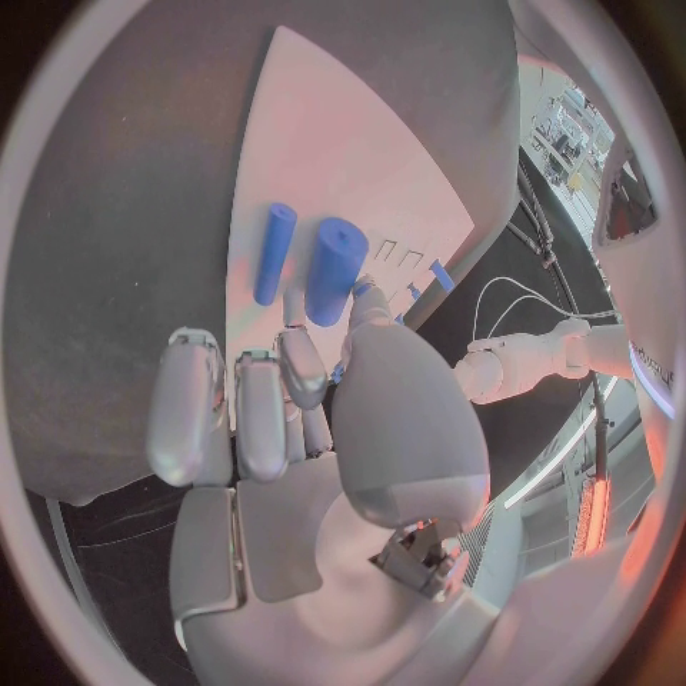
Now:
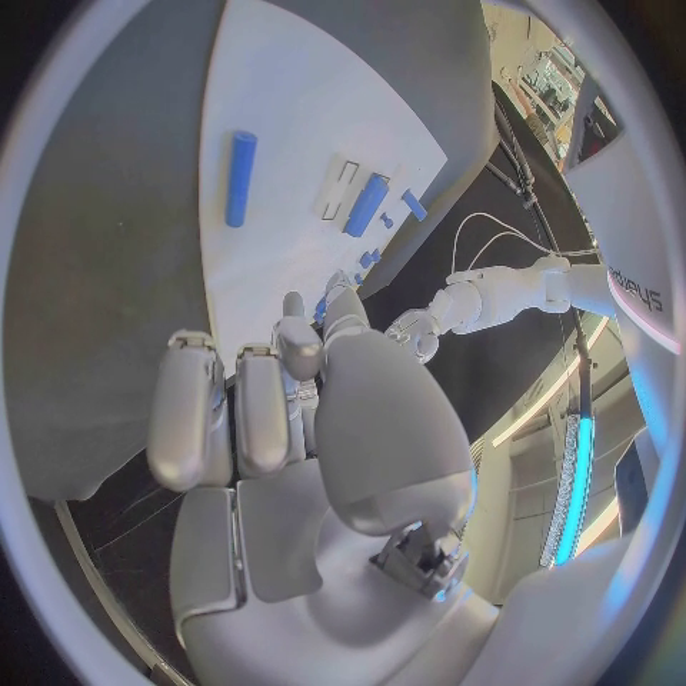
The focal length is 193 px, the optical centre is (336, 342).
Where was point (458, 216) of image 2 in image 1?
[479, 281]
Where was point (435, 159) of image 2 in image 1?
[462, 227]
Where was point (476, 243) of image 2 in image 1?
[497, 309]
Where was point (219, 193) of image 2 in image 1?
[249, 269]
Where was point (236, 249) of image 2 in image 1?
[263, 323]
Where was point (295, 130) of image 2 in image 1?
[336, 207]
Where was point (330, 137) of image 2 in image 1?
[371, 215]
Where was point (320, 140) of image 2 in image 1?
[361, 218]
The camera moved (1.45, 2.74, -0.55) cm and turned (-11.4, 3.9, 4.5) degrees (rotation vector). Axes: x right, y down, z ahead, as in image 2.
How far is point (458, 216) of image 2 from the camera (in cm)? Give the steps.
In image 1: (479, 281)
Lens distortion: too large to triangulate
Depth by eye ~ 59.2 cm
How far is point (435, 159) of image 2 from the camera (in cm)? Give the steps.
In image 1: (462, 227)
Lens distortion: too large to triangulate
Depth by eye ~ 23.7 cm
